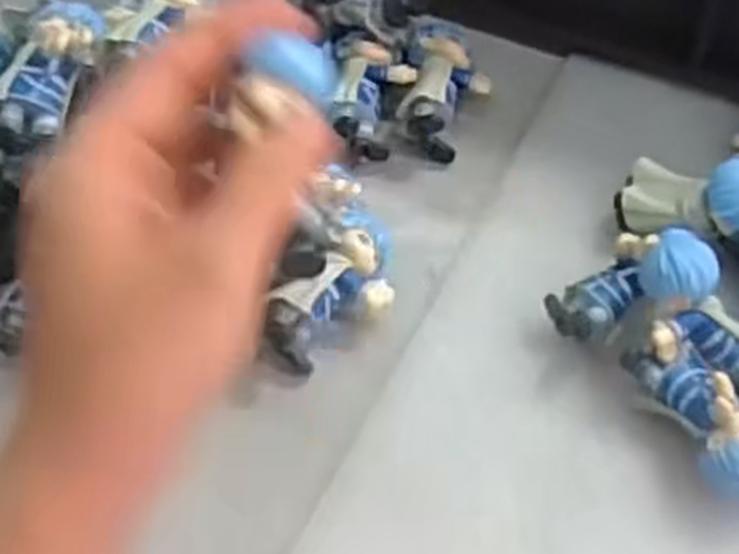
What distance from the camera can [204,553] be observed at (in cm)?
37.3

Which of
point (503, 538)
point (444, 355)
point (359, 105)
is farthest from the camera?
point (359, 105)

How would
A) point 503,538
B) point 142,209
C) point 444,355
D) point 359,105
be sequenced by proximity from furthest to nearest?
1. point 359,105
2. point 444,355
3. point 503,538
4. point 142,209

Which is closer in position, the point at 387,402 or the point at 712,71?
the point at 387,402

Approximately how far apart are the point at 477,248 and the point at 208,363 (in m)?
0.189

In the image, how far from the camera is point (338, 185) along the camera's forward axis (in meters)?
0.408

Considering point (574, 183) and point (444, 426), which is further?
point (574, 183)

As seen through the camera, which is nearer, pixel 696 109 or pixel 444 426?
pixel 444 426

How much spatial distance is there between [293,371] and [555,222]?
0.120 metres

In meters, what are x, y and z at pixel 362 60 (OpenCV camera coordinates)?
(-0.003, -0.092, 0.459)

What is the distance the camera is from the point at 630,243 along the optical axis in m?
0.386

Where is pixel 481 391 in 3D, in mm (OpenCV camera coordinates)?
(41, 42, 393)

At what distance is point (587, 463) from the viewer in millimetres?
374

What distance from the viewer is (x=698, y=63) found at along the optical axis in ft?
1.496

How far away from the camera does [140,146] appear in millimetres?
276

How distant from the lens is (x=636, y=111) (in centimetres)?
45.9

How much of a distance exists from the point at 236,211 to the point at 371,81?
208 millimetres

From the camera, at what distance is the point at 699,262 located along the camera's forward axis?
36.4cm

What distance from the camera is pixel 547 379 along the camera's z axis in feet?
1.289

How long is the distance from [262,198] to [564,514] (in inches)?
6.61

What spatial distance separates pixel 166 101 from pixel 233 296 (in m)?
0.057

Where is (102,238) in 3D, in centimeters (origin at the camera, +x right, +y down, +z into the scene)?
(-6.2, -0.9, 26.4)

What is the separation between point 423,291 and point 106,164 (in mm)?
180
